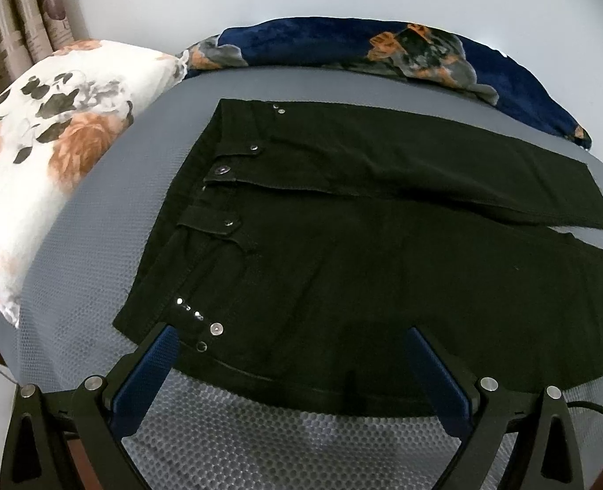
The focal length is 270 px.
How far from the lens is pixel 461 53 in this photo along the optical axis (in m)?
0.359

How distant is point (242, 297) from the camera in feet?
0.686

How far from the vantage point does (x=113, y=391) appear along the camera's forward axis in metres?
0.058

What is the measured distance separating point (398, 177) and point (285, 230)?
0.128 m

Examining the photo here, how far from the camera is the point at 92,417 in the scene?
0.151 feet

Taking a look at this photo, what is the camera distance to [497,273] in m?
0.217

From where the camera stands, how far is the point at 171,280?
8.40 inches

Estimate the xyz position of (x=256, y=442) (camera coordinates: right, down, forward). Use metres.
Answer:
(-0.029, 0.137, 0.150)

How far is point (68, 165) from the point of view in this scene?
0.297 metres

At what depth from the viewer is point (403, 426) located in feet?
0.501

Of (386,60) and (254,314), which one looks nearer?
(254,314)

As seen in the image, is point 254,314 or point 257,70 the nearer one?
point 254,314

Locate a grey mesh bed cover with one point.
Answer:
(83, 273)

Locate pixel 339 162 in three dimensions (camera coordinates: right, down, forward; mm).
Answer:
(41, -89, 281)

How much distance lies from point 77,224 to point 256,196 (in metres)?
0.252

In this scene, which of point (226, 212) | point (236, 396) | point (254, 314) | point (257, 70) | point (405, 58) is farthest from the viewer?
point (257, 70)

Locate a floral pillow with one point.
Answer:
(25, 168)

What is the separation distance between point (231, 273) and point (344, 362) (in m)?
0.115

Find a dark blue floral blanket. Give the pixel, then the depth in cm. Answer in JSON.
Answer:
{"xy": [378, 49], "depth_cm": 39.9}

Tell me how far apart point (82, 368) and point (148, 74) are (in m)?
0.532
